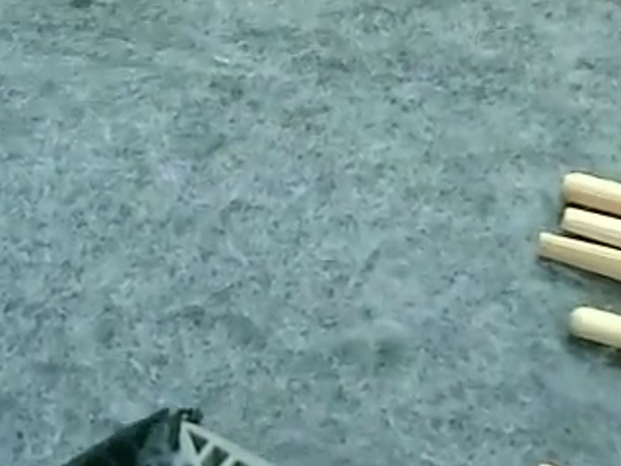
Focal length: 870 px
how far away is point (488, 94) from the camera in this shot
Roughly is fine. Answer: 187 mm
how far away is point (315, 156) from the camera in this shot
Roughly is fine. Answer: 185 mm
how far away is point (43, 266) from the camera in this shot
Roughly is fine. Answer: 180 mm
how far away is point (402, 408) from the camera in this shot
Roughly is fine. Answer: 161 mm
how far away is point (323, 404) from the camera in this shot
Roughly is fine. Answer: 162 mm
